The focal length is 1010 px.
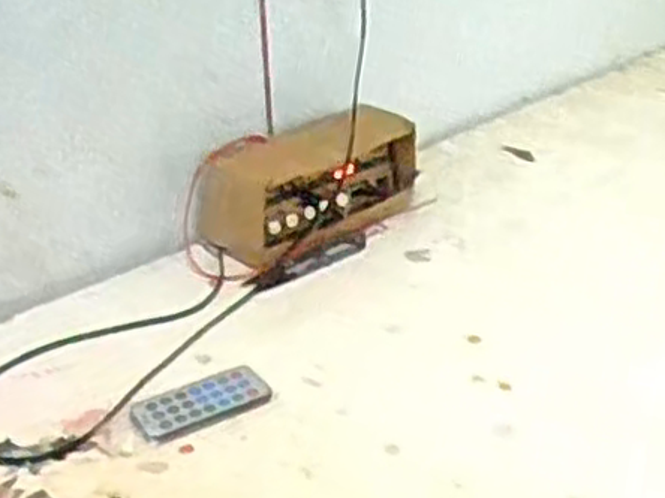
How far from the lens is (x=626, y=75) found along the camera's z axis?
1.133m

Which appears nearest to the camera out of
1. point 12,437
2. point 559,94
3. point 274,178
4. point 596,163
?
point 12,437

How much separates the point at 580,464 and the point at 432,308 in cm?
17.8

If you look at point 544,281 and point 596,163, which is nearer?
point 544,281

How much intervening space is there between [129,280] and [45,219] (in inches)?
3.10

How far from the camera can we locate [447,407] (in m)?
0.630

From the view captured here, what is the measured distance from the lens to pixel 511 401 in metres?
0.639

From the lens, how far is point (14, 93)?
0.691m

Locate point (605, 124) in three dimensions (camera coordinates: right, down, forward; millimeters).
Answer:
(281, -128, 1027)

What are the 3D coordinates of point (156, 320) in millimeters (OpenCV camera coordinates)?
(-125, 51, 721)

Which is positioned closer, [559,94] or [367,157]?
[367,157]

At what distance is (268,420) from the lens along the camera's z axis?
62.4 cm

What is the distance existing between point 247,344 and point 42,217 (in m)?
0.179

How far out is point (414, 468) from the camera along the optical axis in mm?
575

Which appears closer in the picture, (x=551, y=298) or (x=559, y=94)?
(x=551, y=298)

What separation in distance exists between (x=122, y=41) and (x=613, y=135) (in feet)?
1.685

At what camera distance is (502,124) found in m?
1.015

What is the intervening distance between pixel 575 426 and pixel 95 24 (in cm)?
42.6

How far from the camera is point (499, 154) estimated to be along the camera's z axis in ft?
3.112

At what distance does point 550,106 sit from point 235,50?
404 millimetres

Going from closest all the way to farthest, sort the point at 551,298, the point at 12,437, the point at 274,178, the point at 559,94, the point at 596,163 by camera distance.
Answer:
the point at 12,437, the point at 551,298, the point at 274,178, the point at 596,163, the point at 559,94

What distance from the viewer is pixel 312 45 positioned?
0.850 metres

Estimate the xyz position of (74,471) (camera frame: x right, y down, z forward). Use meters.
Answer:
(-0.150, 0.129, 0.586)
